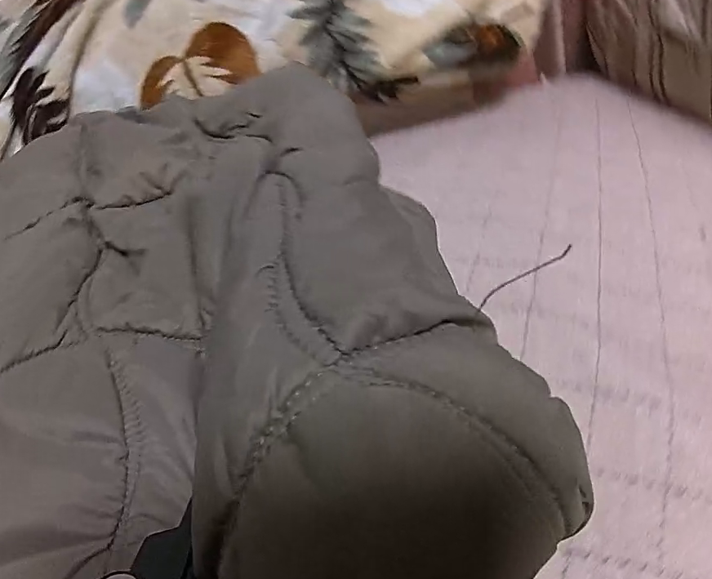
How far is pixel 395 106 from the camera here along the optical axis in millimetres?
421

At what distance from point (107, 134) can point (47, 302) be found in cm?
11.5

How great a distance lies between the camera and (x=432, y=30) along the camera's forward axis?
372 mm

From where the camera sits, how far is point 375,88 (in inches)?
15.50

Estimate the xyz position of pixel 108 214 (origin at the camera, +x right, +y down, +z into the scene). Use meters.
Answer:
(-0.106, -0.036, 0.199)

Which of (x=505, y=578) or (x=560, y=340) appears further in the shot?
(x=560, y=340)

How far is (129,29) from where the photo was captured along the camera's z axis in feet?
1.182

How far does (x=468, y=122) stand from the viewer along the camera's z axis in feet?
1.387

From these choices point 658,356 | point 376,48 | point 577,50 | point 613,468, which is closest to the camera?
point 613,468

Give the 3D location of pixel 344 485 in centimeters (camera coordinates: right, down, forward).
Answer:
(-0.1, 2.7, 6.6)

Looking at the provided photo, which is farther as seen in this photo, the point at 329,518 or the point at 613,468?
the point at 613,468

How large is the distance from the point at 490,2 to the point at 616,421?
0.369m

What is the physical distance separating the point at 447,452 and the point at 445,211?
25.6 cm

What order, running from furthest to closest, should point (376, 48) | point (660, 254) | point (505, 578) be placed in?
point (376, 48), point (660, 254), point (505, 578)

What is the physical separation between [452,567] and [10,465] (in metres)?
0.116

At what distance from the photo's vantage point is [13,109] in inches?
13.61

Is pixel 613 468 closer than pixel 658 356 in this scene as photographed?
Yes

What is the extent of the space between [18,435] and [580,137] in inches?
16.11

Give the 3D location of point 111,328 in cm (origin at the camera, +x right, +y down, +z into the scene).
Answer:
(-7.7, 1.1, 14.5)

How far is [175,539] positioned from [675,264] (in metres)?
0.267

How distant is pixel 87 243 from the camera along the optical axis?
18.3cm

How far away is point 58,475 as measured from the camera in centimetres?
10.6

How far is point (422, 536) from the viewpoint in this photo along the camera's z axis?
0.064 metres
